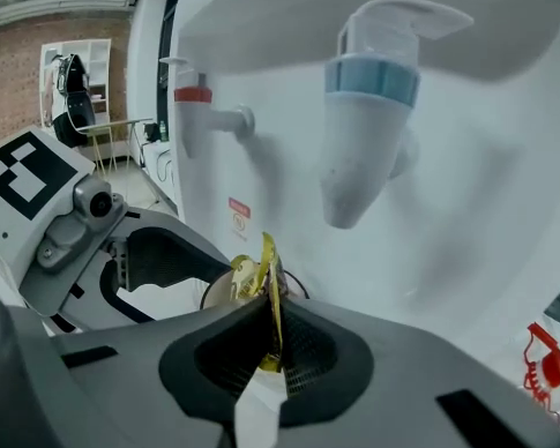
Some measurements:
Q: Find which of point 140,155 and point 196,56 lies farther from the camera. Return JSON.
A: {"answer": "point 140,155"}
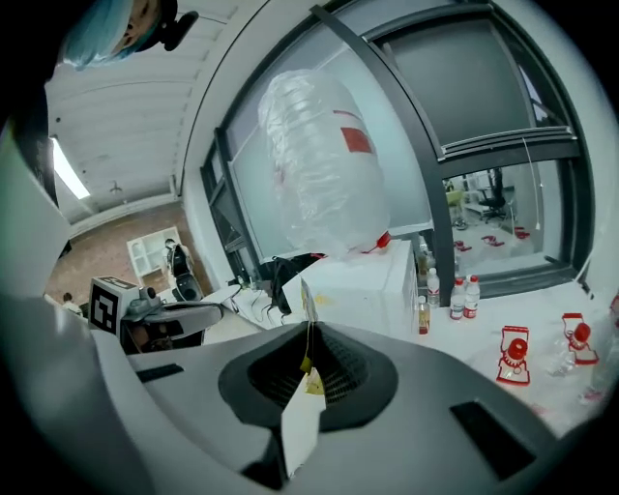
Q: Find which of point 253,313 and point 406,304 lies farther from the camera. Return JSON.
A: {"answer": "point 253,313"}
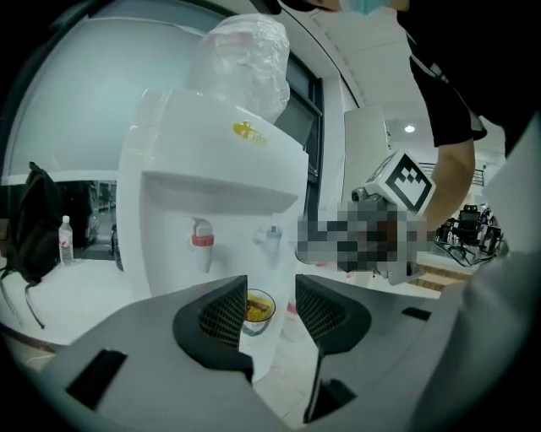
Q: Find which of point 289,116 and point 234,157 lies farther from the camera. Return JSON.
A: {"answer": "point 289,116"}
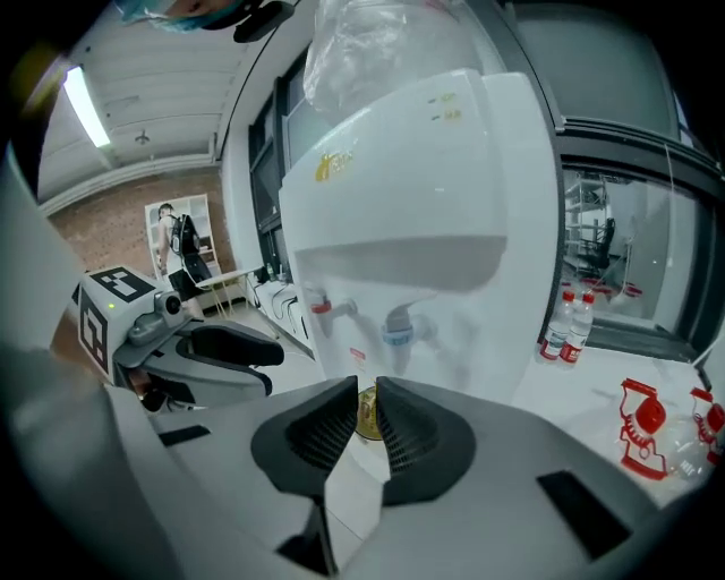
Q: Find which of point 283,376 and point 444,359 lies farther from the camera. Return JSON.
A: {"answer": "point 283,376"}
